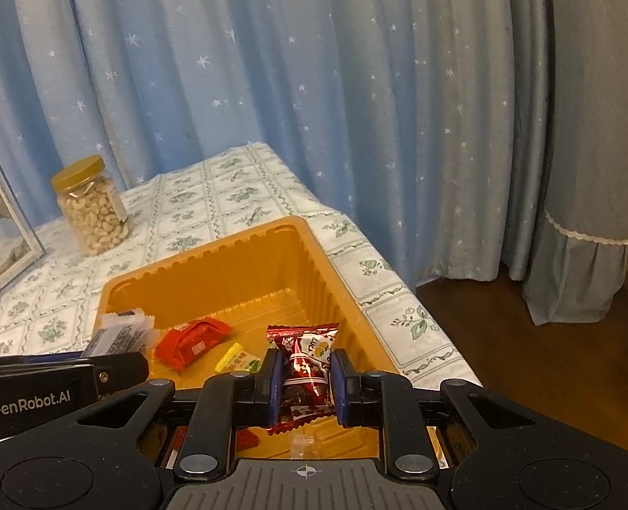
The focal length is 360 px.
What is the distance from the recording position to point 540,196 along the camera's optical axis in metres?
1.091

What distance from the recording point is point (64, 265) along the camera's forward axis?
509mm

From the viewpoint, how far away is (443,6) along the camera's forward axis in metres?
0.827

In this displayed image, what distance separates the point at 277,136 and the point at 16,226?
2.068 ft

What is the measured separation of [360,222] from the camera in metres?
1.109

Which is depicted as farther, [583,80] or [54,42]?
[583,80]

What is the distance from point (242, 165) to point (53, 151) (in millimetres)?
493

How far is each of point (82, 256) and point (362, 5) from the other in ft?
2.515

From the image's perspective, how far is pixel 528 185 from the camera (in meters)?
1.071

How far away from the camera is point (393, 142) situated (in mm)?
881

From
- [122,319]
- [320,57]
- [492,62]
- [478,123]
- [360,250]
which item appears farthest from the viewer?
[478,123]

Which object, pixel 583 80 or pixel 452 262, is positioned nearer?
pixel 583 80

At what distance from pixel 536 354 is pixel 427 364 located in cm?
106.0

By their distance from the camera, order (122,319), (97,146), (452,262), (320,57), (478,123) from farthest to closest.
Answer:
(452,262) > (478,123) > (320,57) > (97,146) > (122,319)

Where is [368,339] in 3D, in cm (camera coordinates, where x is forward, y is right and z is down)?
(21.8, 3.3, 5.1)

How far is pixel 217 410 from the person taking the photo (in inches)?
2.88

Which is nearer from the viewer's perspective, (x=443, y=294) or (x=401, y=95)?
(x=401, y=95)

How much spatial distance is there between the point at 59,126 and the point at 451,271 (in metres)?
1.352

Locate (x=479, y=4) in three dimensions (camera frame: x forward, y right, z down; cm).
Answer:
(79.5, 47.7, -72.3)

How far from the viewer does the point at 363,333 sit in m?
0.223

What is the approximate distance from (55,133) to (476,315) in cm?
139.7

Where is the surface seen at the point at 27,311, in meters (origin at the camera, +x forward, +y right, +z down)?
(0.419, -0.424, 0.079)

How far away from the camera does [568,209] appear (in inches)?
36.41
